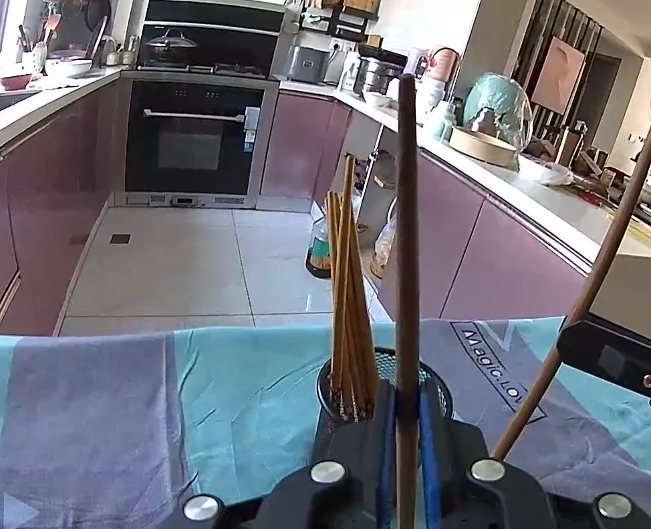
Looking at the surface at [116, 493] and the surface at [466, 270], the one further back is the surface at [466, 270].
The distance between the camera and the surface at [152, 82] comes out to 191 centimeters.
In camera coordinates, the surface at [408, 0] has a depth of 210 centimeters.
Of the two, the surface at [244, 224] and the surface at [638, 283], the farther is the surface at [244, 224].
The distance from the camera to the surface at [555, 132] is 337 centimeters.
